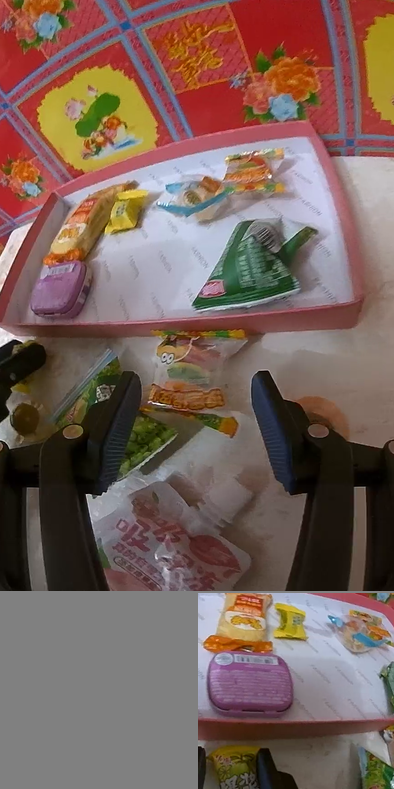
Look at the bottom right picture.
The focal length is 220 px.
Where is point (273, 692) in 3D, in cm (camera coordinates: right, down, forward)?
(-1.5, 0.1, 14.6)

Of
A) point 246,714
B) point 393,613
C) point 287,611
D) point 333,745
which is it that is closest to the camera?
point 246,714

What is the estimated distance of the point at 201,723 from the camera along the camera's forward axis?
4.13 inches

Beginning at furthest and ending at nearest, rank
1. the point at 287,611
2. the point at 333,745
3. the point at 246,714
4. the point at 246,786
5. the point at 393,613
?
the point at 393,613, the point at 287,611, the point at 333,745, the point at 246,714, the point at 246,786

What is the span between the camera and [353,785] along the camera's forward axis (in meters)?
0.149

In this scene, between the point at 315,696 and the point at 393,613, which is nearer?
the point at 315,696

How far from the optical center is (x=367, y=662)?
0.236 meters

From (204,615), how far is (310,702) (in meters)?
0.128

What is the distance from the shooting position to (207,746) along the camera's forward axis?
0.125m

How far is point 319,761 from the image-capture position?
15.0 centimetres

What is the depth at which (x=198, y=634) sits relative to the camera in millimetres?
173

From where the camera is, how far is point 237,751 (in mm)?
115

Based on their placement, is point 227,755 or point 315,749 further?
point 315,749

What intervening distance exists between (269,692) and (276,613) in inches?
4.64

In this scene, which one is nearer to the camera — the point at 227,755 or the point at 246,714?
the point at 227,755

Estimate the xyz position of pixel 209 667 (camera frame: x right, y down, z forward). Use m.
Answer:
(-0.058, -0.016, 0.141)

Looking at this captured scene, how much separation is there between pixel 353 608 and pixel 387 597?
0.196 ft

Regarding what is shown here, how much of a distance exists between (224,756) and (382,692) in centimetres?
17.1

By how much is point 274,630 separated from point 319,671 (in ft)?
0.182

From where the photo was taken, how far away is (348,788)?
5.74 inches

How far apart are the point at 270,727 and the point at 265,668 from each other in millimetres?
48

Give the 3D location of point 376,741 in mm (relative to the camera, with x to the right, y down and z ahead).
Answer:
(71, 41, 180)

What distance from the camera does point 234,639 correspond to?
15.8 centimetres
